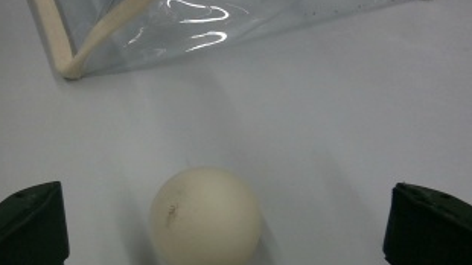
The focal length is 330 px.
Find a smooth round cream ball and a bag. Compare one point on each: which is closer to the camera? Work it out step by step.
Smooth round cream ball: at (206, 212), depth ≈ 10.0 cm
Bag: at (131, 40), depth ≈ 18.8 cm
Depths: 10.0 < 18.8
Closer to the camera: smooth round cream ball
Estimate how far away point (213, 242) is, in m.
0.10
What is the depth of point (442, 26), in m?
0.21
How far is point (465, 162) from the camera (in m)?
0.16
